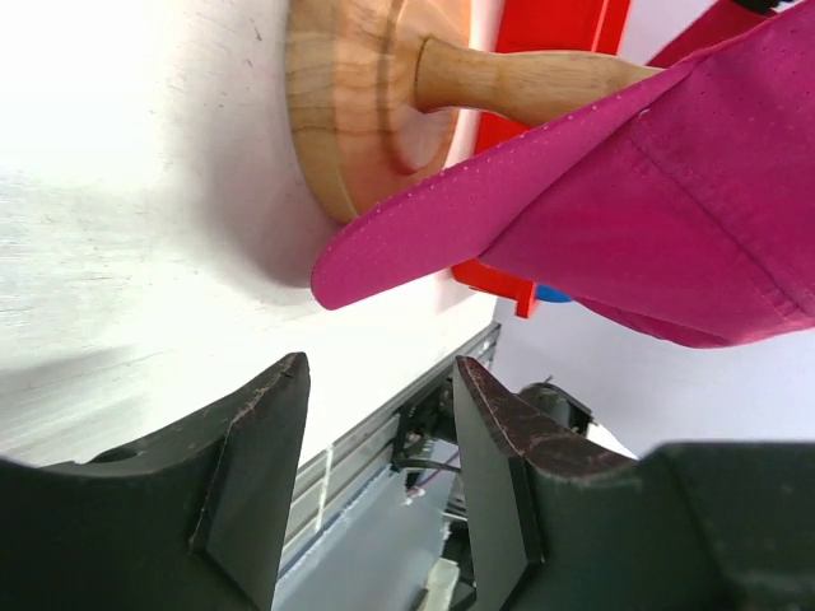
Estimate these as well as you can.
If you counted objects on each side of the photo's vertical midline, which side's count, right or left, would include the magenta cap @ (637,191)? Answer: right
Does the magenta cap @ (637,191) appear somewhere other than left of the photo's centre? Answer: yes
